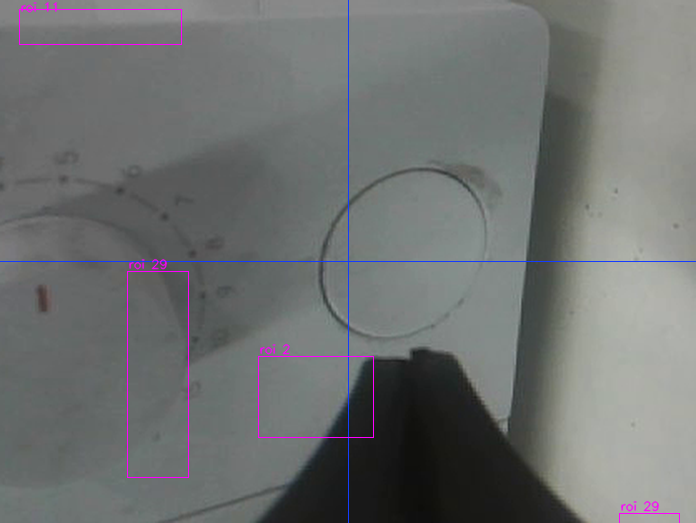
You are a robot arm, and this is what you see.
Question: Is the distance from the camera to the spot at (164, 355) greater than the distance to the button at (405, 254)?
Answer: no

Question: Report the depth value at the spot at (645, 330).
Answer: 16.7 centimeters

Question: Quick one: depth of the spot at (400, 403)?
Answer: 10.0 centimeters

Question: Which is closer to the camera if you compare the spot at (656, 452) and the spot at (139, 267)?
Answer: the spot at (139, 267)

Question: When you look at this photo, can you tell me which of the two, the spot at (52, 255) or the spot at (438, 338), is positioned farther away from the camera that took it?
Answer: the spot at (438, 338)

